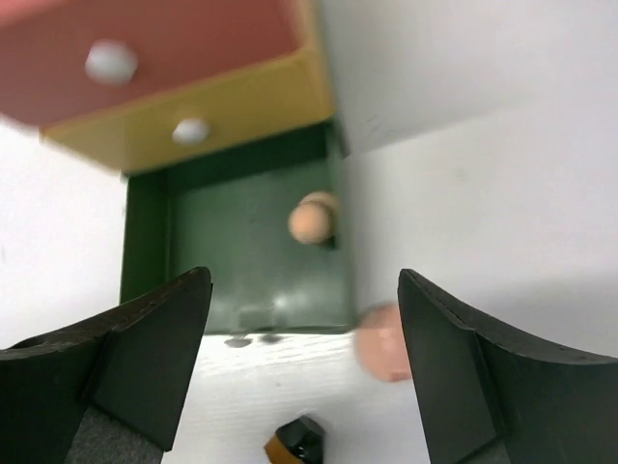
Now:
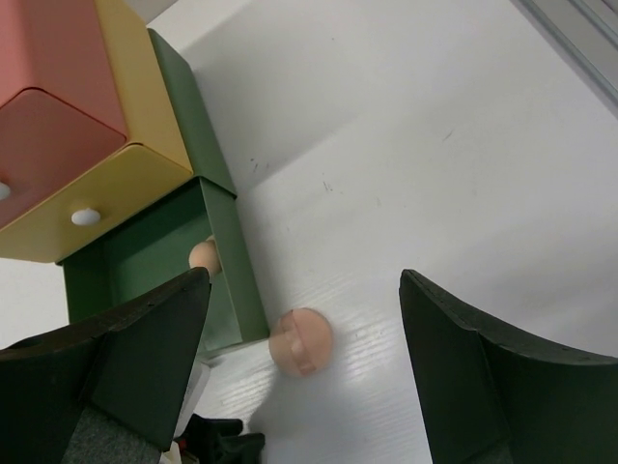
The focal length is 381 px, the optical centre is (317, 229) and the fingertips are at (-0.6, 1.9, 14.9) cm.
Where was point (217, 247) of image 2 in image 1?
[338, 212]
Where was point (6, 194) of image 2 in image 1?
[128, 71]
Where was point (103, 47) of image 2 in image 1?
out of view
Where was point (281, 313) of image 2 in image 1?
[374, 304]
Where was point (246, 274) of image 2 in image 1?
[347, 249]
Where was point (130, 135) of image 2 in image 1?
[296, 45]
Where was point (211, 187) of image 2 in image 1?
[333, 137]
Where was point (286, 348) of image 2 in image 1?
[376, 346]
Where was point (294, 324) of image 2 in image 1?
[393, 321]
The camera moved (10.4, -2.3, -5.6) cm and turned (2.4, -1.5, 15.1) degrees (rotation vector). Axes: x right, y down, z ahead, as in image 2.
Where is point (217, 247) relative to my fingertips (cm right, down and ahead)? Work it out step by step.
Match in image 1: (338, 212)
Lens distortion: small
Without the rotation = (338, 212) rotated by (-2.4, 1.5, -15.1) degrees = (345, 222)
Shift in x = 345 - 217 = 128 px
Pixels from centre = 345 - 317 = 28 px
Depth = (focal length * move right - pixels from centre * move ahead) / shift = (381 * 10.4 - 28 * (-5.6)) / 128 = (3962.4 - (-156.8)) / 128 = 4119.2 / 128 = 32.2 cm
Right of the camera = (x - centre x) * depth / focal length = (217 - 317) * 32.2 / 381 = -8.5 cm
Down from the camera = (y - centre y) * depth / focal length = (247 - 229) * 32.2 / 381 = 1.5 cm
Offset = (right, down, depth) - fingertips = (-8.5, 1.5, 32.2) - (-0.6, 1.9, 14.9) = (-7.9, -0.4, 17.3) cm
Between the fingers? no
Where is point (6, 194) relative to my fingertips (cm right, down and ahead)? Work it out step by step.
Match in image 1: (128, 71)
Lens distortion: small
Without the rotation = (128, 71) rotated by (-2.4, 1.5, -15.1) degrees = (111, 143)
Shift in x = 111 - 6 = 105 px
Pixels from centre = 111 - 317 = -206 px
Depth = (focal length * move right - pixels from centre * move ahead) / shift = (381 * 10.4 - (-206) * (-5.6)) / 105 = (3962.4 - 1153.6) / 105 = 2808.8 / 105 = 26.8 cm
Right of the camera ≈ -22.3 cm
Down from the camera ≈ -2.5 cm
Offset = (right, down, depth) - fingertips = (-22.3, -2.5, 26.8) - (-0.6, 1.9, 14.9) = (-21.7, -4.4, 11.9) cm
Between the fingers? no
